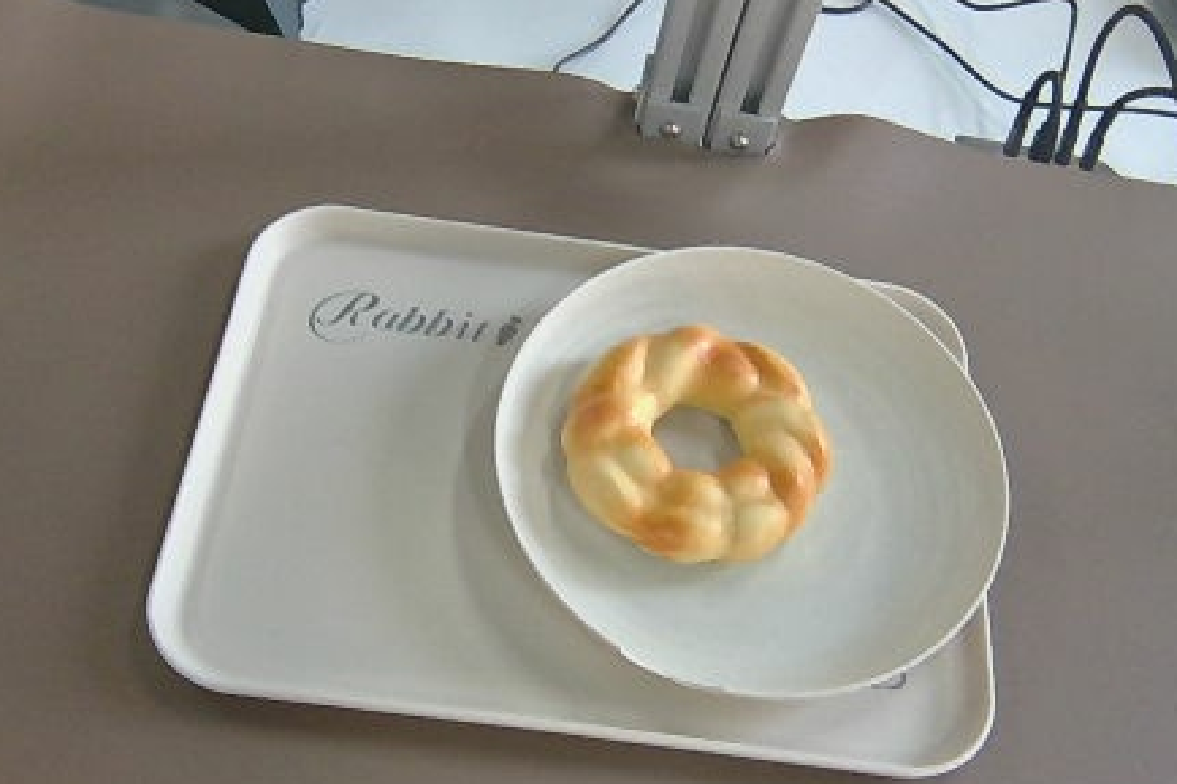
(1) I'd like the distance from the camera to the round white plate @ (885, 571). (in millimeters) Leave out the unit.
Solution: 457
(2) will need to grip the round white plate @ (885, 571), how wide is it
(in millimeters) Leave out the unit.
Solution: 193
